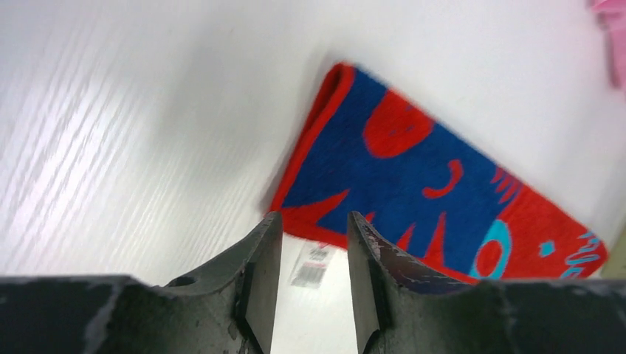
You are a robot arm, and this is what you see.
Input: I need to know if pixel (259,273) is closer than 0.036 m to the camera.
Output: no
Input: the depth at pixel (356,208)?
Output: Close to 24.8 cm.
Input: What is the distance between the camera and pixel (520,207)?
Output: I'd say 35.0 cm.
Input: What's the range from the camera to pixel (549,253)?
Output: About 40.8 cm from the camera.
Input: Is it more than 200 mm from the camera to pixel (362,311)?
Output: no
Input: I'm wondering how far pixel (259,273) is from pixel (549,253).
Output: 45.5 cm
